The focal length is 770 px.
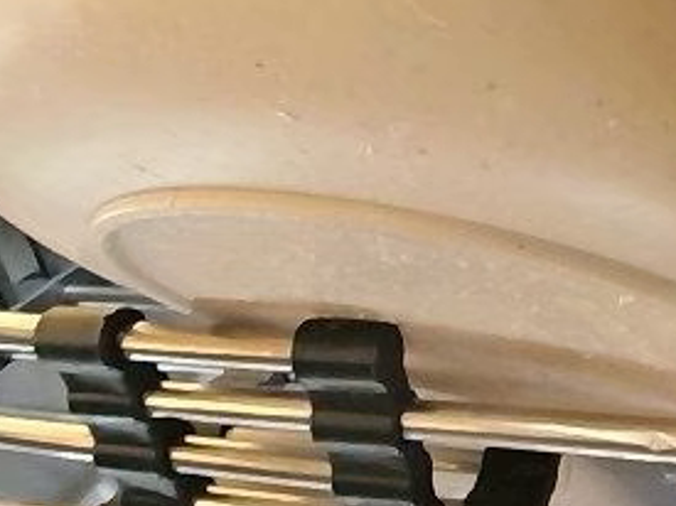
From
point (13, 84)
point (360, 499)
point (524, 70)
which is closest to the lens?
point (524, 70)

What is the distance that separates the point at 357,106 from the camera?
8.6 centimetres

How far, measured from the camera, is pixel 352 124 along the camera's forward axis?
8.8 centimetres

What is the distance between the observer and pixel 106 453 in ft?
0.657

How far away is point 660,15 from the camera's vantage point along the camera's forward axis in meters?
0.068

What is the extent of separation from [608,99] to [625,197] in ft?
0.040

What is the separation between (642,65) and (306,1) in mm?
35

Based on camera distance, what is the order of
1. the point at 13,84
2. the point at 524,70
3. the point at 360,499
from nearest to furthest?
the point at 524,70
the point at 13,84
the point at 360,499

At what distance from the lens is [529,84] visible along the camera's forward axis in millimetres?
77

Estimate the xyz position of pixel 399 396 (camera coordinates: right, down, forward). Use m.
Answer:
(0.012, 0.027, 0.150)

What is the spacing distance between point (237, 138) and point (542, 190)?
3.7 cm

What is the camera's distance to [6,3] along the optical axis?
3.75 inches

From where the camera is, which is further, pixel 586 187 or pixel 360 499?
pixel 360 499

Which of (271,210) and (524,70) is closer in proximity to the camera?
(524,70)

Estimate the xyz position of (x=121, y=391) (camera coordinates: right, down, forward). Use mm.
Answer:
(-44, 29, 187)

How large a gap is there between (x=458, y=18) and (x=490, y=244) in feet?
0.105

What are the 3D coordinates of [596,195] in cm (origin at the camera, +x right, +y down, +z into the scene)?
(2.8, -0.6, 8.2)

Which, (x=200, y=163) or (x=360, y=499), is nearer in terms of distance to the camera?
(x=200, y=163)

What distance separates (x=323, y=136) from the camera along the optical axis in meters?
0.092

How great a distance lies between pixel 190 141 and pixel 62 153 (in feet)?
0.076

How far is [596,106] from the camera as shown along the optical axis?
75mm

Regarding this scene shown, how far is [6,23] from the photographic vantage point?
9.7 centimetres

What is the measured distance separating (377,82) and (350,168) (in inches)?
0.57
